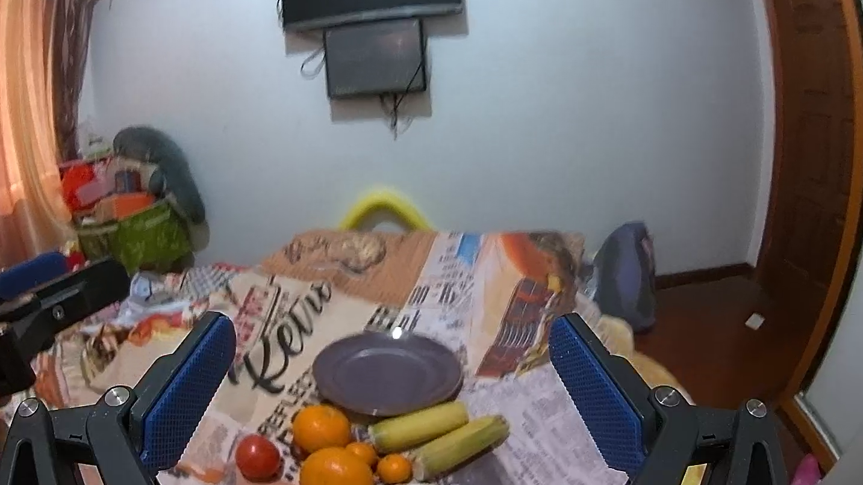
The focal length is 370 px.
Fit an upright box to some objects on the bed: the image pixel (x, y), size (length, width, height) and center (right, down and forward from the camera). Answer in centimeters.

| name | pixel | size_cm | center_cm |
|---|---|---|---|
| red tomato | [256, 458] | [4.1, 3.7, 4.3] | [-16.6, 23.1, 30.2] |
| corn cob | [442, 454] | [11.1, 2.8, 3.1] | [3.5, 21.4, 34.5] |

